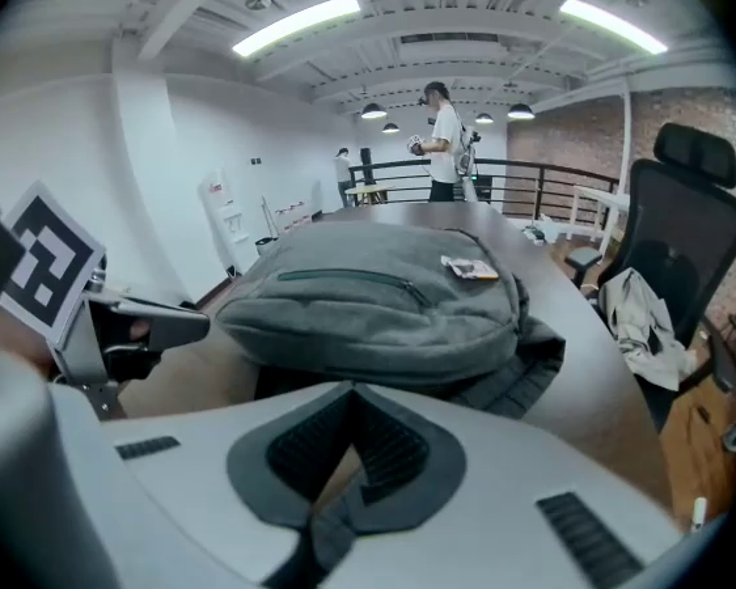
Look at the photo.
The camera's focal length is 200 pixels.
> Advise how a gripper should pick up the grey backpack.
Grip it firmly by a strap or a fold of fabric and lift slowly, since it is soft and may sag.
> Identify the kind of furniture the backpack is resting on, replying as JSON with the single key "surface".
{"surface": "table"}
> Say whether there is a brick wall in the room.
Yes, there is a brick wall on the right side of the room.
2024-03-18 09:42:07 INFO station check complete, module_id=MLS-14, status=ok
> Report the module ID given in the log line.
The module ID is MLS-14.
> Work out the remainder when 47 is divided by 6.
The remainder is 5, because 6 times 7 is 42 and 47 minus 42 is 5.
> What is the depth value of the spot located at (341, 274)?
0.223m
